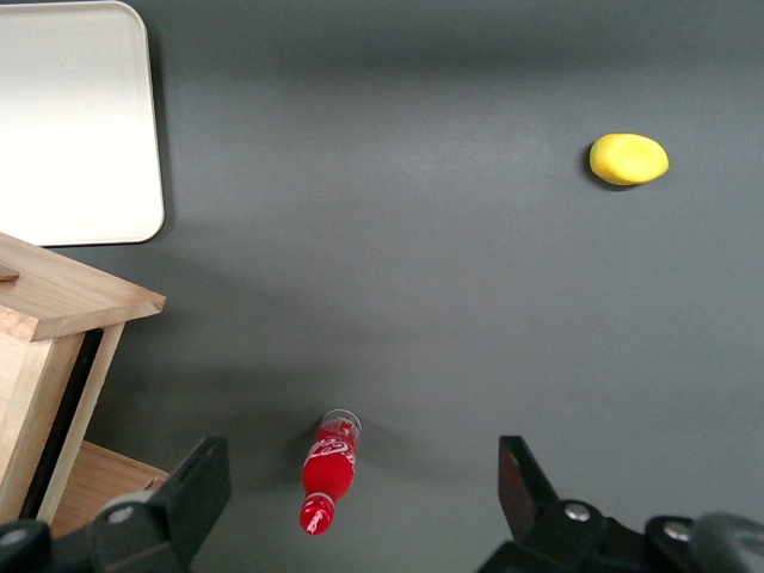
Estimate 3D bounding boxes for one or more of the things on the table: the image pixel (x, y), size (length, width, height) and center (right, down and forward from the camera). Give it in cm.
red soda bottle: [328, 467]; [4.8, 3.9, 18.7]; [-5.1, 17.9, 48.3] cm

